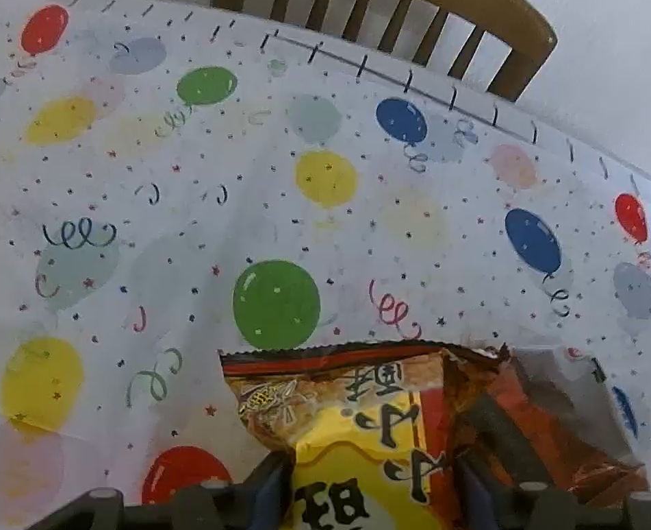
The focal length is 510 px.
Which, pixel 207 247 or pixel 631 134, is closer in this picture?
pixel 207 247

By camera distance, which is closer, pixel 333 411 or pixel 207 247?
pixel 333 411

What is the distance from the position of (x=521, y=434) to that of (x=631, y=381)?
0.501 feet

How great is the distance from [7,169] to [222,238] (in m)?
0.143

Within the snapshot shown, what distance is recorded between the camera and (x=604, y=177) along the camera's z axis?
395 millimetres

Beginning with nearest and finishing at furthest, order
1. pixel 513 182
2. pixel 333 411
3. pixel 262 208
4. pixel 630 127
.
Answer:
pixel 333 411 < pixel 262 208 < pixel 513 182 < pixel 630 127

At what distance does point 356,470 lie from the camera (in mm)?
132

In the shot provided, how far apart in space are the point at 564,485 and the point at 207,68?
335mm

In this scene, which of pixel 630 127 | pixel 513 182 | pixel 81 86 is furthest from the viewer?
pixel 630 127

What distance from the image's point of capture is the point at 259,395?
0.165 meters

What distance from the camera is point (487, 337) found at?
0.869 feet

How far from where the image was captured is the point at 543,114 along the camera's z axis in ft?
3.538

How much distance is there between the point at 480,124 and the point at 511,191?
70 millimetres

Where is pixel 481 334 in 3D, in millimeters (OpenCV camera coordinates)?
(84, 36, 265)

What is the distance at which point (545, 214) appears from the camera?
0.340 meters

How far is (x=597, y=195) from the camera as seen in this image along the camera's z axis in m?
0.374

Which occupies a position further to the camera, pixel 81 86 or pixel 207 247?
pixel 81 86

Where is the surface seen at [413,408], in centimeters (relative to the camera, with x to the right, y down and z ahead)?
(2.6, 4.2, 14.4)

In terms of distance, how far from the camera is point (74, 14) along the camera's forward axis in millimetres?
334

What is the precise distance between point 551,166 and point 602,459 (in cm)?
26.3

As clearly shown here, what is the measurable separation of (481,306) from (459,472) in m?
0.161

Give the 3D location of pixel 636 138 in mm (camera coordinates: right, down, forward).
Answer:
(738, -336, 1052)

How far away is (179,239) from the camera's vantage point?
254mm
